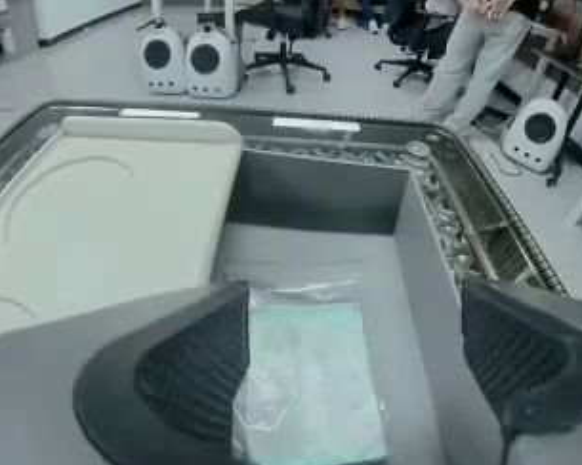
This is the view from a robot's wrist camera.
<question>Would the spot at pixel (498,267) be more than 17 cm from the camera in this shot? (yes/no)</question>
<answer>Yes</answer>
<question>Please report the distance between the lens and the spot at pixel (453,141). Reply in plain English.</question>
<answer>By my estimate, the spot at pixel (453,141) is 34.1 cm from the camera.</answer>
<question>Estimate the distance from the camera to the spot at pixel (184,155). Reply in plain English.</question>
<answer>The camera sees the spot at pixel (184,155) at a depth of 19.4 cm.</answer>
